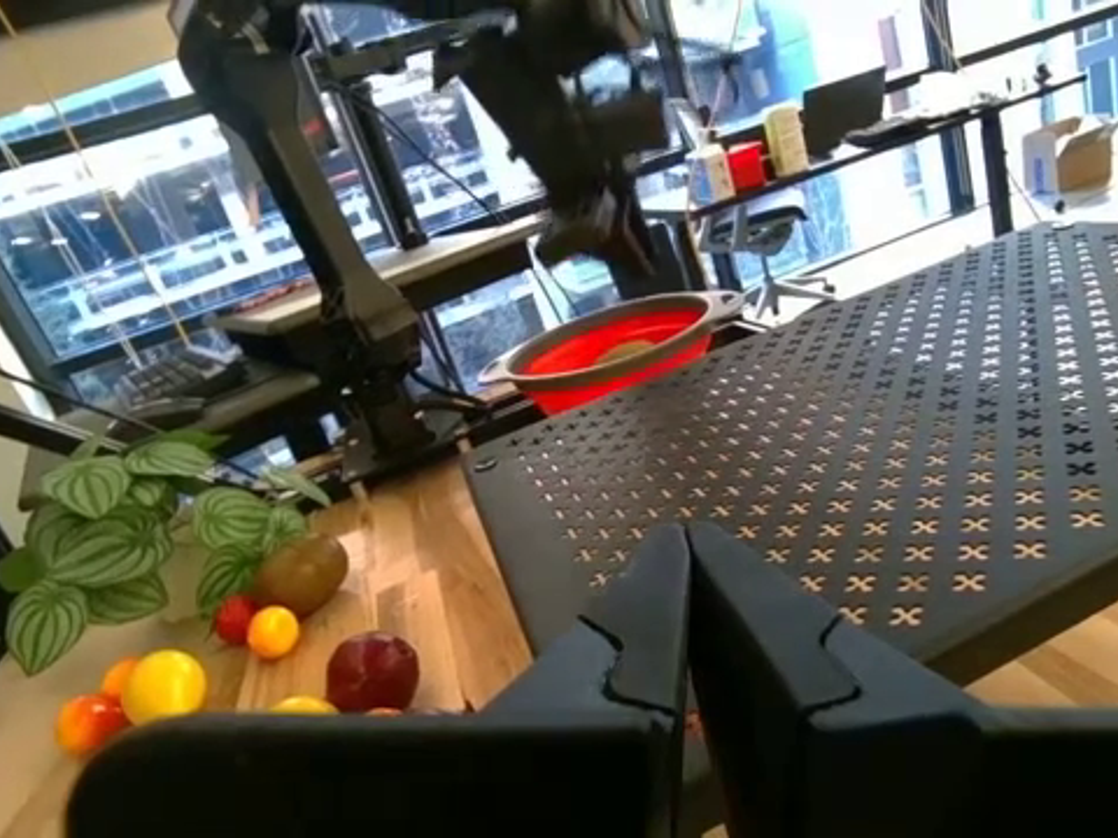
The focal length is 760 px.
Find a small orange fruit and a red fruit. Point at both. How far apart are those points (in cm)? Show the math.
Small orange fruit: at (273, 629), depth ≈ 50.3 cm
Red fruit: at (371, 662), depth ≈ 40.0 cm
Difference across the image ≈ 10.1 cm
Depth difference = 50.3 − 40.0 = 10.3 cm
Total distance = √(difference across the image² + depth difference²) = √(10.1² + 10.3²) = 14.4 cm
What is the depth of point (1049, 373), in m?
0.243
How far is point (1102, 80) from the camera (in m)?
4.299
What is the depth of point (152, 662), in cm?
46.3
